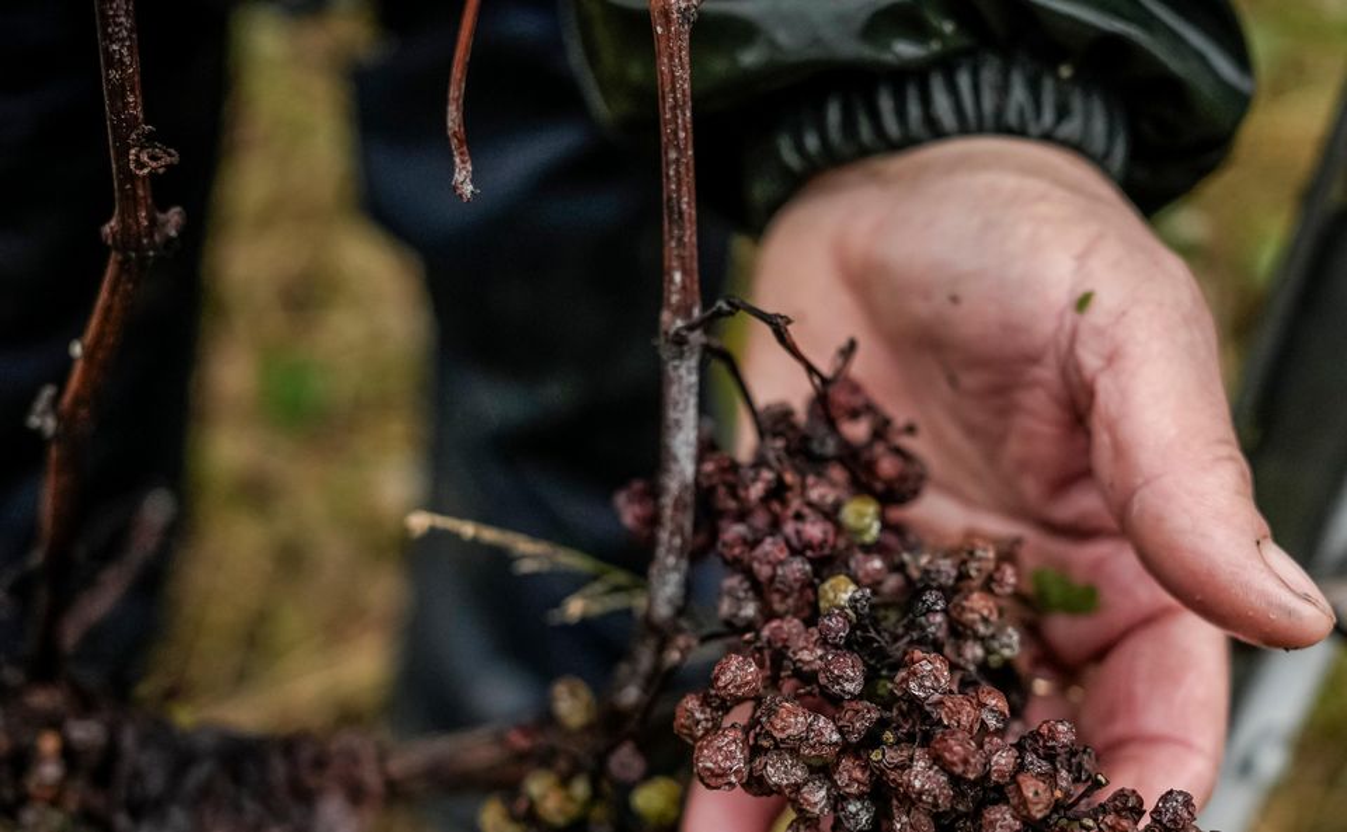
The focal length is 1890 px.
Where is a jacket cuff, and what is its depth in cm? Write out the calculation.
Position in the image: (925, 119)
Endpoints: (745, 148), (1113, 97)
Size in pixels = √((1113 − 745)² + (148 − 97)²) = 372 px
Actual size ≈ 7.3 cm
Depth = focal length × actual size ÷ size in pixels = 1890 × 7.3 ÷ 372 = 37.1 cm
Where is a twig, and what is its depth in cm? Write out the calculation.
Position in the image: (522, 547)
Endpoints: (407, 517), (643, 581)
Size in pixels = √((643 − 407)² + (581 − 517)²) = 245 px
Actual size ≈ 4.5 cm
Depth = focal length × actual size ÷ size in pixels = 1890 × 4.5 ÷ 245 = 34.7 cm
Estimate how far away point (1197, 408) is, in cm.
30.9
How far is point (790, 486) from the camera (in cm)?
31.7
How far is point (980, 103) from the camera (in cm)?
37.0
